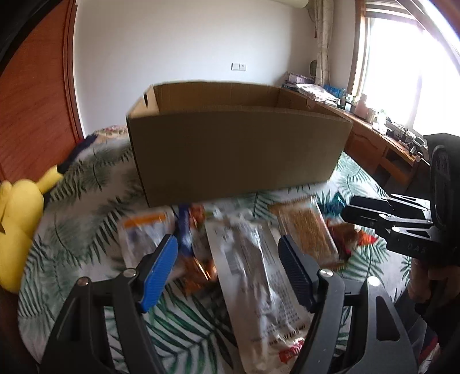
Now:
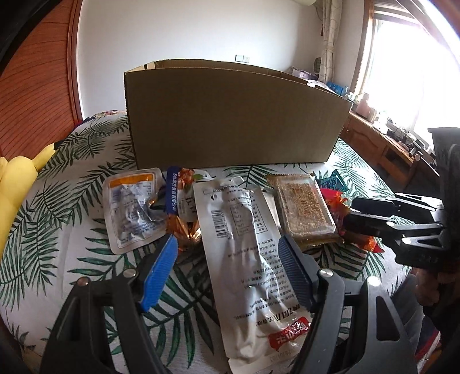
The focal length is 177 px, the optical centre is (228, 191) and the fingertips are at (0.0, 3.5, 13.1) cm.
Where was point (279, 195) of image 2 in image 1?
[283, 229]
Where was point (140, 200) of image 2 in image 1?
[155, 241]
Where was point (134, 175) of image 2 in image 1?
[147, 215]
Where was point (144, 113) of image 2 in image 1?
[151, 157]
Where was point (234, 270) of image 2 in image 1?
[248, 303]
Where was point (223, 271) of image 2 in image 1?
[238, 304]
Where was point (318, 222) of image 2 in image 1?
[321, 252]
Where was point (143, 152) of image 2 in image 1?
[152, 191]
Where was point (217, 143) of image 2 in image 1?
[224, 177]
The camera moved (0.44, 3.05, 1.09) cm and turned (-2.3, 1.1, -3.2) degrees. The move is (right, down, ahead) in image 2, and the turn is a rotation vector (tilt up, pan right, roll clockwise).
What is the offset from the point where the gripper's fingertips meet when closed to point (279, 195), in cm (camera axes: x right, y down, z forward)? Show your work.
Match in image 1: (283, 229)
Lens distortion: too large to triangulate
Depth by eye ≈ 17.1 cm
Right of the camera = (x - centre x) · depth / focal length = (279 - 228) · 17.1 / 177 = 4.9 cm
Down from the camera = (y - centre y) · depth / focal length = (195 - 191) · 17.1 / 177 = 0.4 cm
From the fingertips = (right, down, depth) - fingertips = (4.9, 0.4, 17.1) - (0.0, 3.5, 13.1) = (4.9, -3.1, 4.0) cm
Would the fingertips close on that exact spot? no
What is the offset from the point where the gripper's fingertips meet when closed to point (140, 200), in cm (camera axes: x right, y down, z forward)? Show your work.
Match in image 1: (155, 241)
Lens distortion: too large to triangulate
Depth by eye ≈ 14.4 cm
Right of the camera ≈ -7.9 cm
Down from the camera ≈ 0.8 cm
From the fingertips = (right, down, depth) - fingertips = (-7.9, 0.8, 14.4) - (0.0, 3.5, 13.1) = (-7.9, -2.7, 1.3) cm
Would the fingertips close on that exact spot? no
